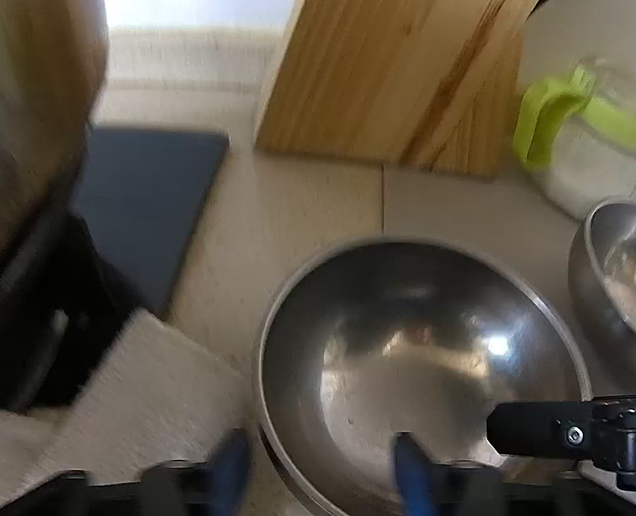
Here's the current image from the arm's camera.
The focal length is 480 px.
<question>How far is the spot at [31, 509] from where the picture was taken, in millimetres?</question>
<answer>69 millimetres.</answer>
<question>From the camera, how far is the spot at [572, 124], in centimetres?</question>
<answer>26.1 centimetres.</answer>
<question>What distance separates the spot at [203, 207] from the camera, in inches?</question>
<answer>9.7 inches.</answer>
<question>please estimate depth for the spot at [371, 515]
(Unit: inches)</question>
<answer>5.1 inches.</answer>
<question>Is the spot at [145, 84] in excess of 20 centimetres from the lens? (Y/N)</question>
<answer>Y.</answer>
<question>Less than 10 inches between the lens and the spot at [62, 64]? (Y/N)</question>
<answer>Y.</answer>
